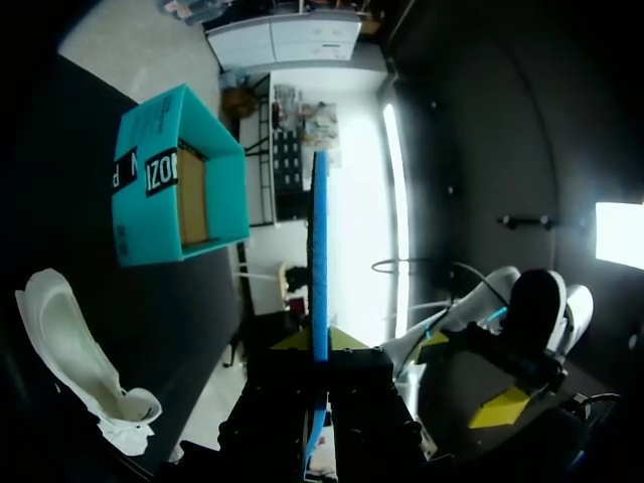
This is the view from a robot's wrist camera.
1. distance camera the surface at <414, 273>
300.0 centimetres.
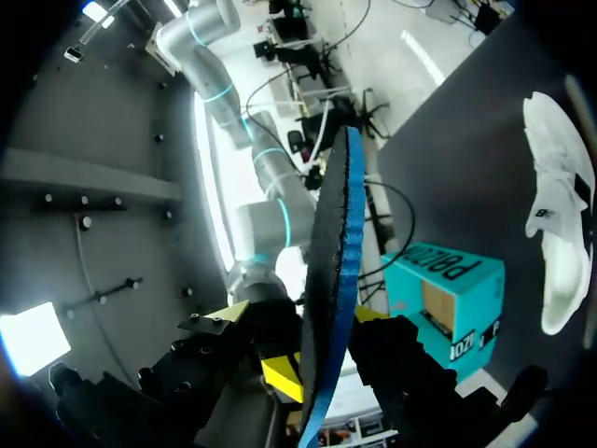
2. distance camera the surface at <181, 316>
235.2 centimetres.
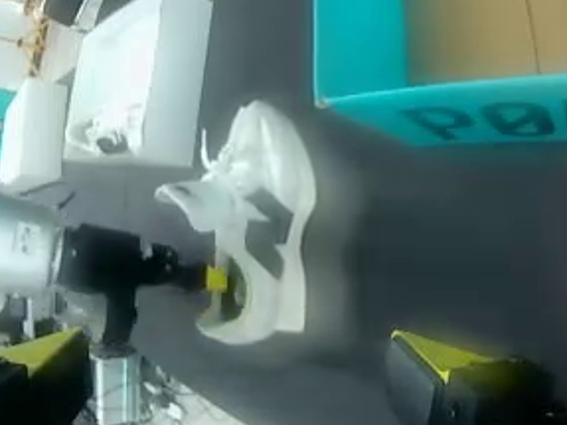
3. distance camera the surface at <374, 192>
43.4 centimetres.
